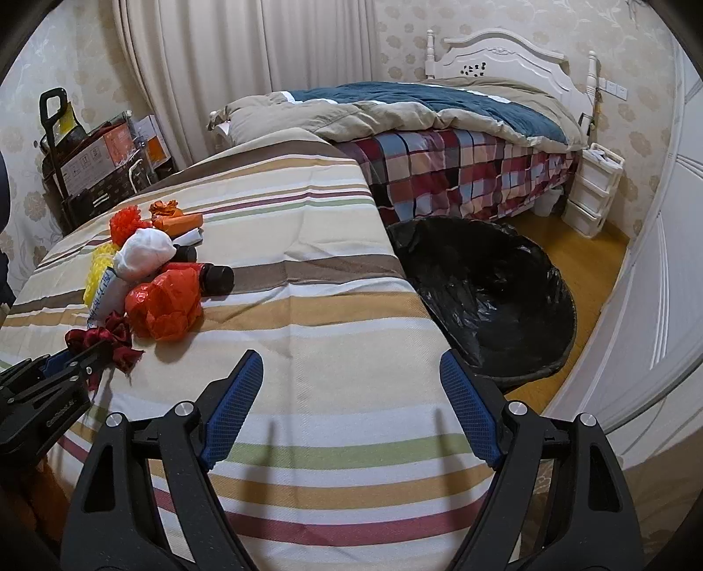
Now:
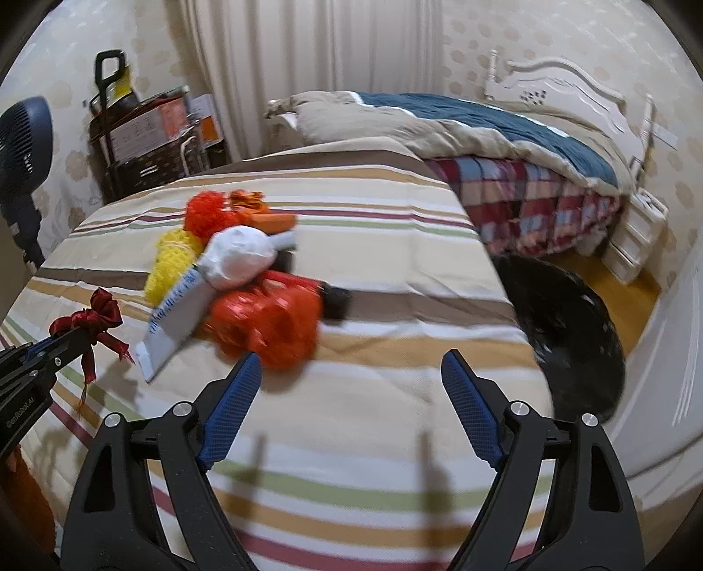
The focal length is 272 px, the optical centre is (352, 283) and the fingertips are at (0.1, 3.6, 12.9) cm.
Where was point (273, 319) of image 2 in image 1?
[156, 297]
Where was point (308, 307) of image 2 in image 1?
[183, 283]
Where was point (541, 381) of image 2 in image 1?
[429, 330]
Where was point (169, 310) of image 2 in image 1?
[97, 308]
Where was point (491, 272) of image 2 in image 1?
[380, 232]
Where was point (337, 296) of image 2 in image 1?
[216, 273]
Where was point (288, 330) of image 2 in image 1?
[167, 304]
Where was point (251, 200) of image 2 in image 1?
[167, 209]
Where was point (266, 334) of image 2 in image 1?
[154, 311]
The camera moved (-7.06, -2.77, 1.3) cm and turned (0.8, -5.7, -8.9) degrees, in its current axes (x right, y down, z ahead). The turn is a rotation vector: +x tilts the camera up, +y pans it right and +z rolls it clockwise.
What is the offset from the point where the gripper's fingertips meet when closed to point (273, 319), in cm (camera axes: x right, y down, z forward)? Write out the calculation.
In image 1: (156, 297)
Lens distortion: too large to triangulate
Depth ≈ 14.1 cm
Right of the camera ≈ -4.2 cm
Down from the camera ≈ 2.0 cm
Offset = (right, down, depth) - fingertips = (-4.2, 2.0, 14.1) - (0.1, 3.6, 12.9) = (-4.3, -1.6, 1.2) cm
Between the fingers? no
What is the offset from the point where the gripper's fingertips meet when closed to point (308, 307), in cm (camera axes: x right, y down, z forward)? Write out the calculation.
In image 1: (183, 283)
Lens distortion: too large to triangulate
Depth ≈ 15.3 cm
Right of the camera = (x - centre x) · depth / focal length = (308 - 352) · 15.3 / 272 = -2.5 cm
Down from the camera = (y - centre y) · depth / focal length = (307 - 283) · 15.3 / 272 = 1.4 cm
Offset = (right, down, depth) - fingertips = (-2.5, 1.4, 15.3) - (0.1, 3.6, 12.9) = (-2.6, -2.2, 2.4) cm
Between the fingers? no
